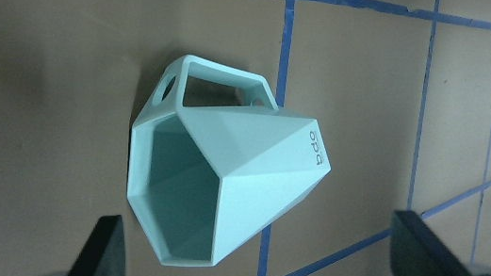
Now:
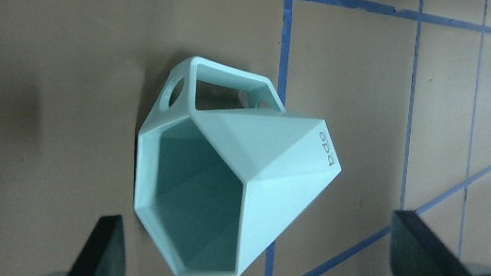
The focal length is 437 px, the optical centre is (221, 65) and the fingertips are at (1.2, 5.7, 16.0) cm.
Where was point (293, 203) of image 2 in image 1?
[274, 199]
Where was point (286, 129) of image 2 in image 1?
[273, 128]
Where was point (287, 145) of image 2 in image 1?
[270, 143]
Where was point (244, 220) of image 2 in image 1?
[220, 214]
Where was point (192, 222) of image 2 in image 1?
[181, 213]
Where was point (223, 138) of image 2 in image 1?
[206, 135]
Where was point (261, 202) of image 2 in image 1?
[239, 197]
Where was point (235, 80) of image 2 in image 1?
[229, 78]
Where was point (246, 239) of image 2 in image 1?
[222, 232]
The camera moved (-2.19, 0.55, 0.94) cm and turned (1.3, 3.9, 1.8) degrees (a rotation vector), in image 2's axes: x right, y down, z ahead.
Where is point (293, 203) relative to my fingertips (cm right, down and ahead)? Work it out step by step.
In image 1: (274, 199)
Lens distortion: small
With the camera's turn undone = (274, 199) rotated by (-1.3, -3.9, -1.8) degrees = (249, 208)
Parallax in x = 249 - 293 = -44 px
Pixels from centre = 249 - 221 = 28 px
Depth = (focal length × move right - pixels from centre × move ahead) / parallax = (437 × (-2.19) - 28 × 0.94) / (-44) = (-957.03 - 26.32) / (-44) = -983.35 / (-44) = 22.3 cm
Right of the camera = (x - centre x) × depth / focal length = (293 - 221) × 22.3 / 437 = 3.7 cm
Down from the camera = (y - centre y) × depth / focal length = (203 - 65) × 22.3 / 437 = 7.0 cm
Offset = (right, down, depth) - fingertips = (3.7, 7.0, 22.3) - (1.2, 5.7, 16.0) = (2.5, 1.3, 6.3) cm
Between the fingers? no
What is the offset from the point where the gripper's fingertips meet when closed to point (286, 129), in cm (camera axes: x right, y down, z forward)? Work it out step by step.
In image 1: (273, 128)
Lens distortion: small
With the camera's turn undone = (273, 128) rotated by (-1.3, -3.9, -1.8) degrees = (245, 137)
Parallax in x = 245 - 286 = -41 px
Pixels from centre = 245 - 221 = 24 px
Depth = (focal length × move right - pixels from centre × move ahead) / parallax = (437 × (-2.19) - 24 × 0.94) / (-41) = (-957.03 - 22.56) / (-41) = -979.59 / (-41) = 23.9 cm
Right of the camera = (x - centre x) × depth / focal length = (286 - 221) × 23.9 / 437 = 3.6 cm
Down from the camera = (y - centre y) × depth / focal length = (129 - 65) × 23.9 / 437 = 3.5 cm
Offset = (right, down, depth) - fingertips = (3.6, 3.5, 23.9) - (1.2, 5.7, 16.0) = (2.4, -2.2, 7.9) cm
Between the fingers? no
